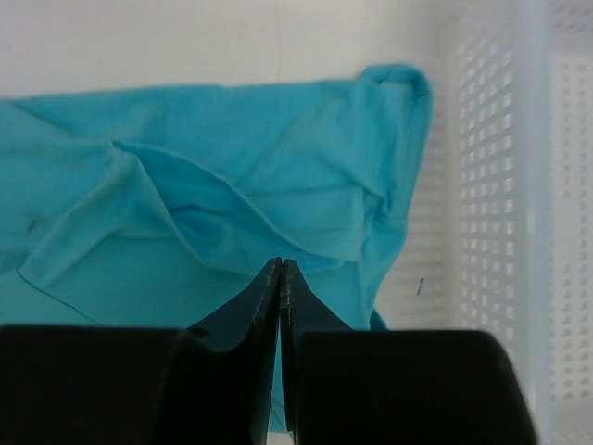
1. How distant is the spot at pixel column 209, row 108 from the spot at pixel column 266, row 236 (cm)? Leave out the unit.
8.4
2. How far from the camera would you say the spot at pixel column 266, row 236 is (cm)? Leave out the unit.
21.2
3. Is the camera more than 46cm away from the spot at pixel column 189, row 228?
Nope.
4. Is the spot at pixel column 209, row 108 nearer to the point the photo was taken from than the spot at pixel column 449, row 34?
Yep.
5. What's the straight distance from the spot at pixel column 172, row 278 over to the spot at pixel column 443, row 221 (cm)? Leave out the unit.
18.3
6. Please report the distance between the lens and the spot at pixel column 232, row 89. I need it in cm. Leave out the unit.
22.2
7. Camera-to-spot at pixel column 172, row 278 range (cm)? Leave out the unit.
20.5
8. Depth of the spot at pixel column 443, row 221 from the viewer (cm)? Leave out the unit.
25.3
